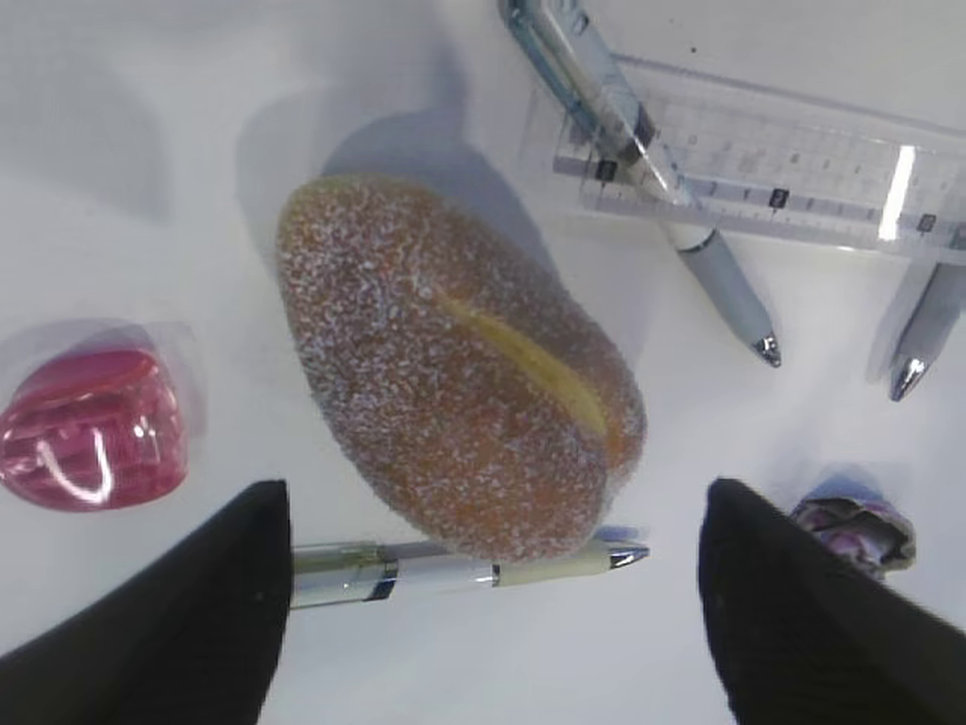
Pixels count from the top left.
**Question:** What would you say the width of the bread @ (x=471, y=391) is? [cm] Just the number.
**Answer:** 5.5

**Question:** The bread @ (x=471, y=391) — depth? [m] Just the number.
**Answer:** 0.142

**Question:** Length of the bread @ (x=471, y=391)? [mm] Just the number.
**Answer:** 93

